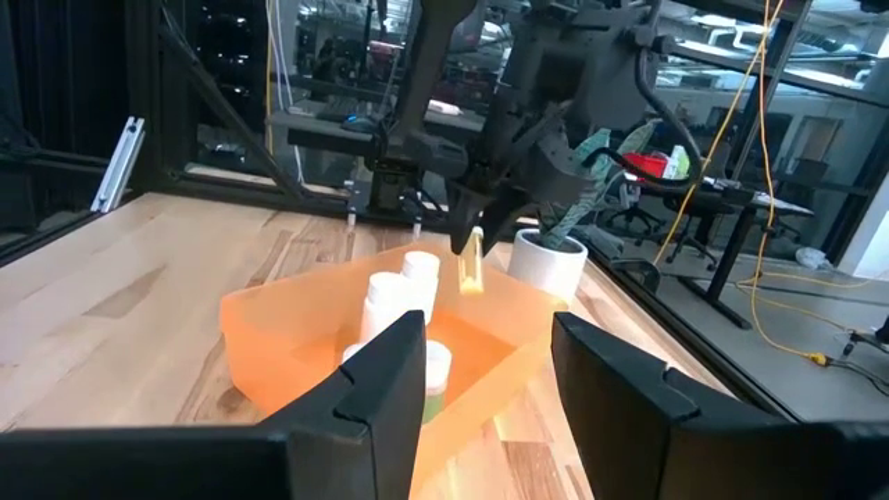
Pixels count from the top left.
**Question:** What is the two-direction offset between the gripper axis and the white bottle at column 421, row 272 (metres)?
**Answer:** It's 0.037 m left and 0.100 m down.

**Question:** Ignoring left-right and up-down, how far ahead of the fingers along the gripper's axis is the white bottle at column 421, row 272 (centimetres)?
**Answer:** Looks like 26.4 cm.

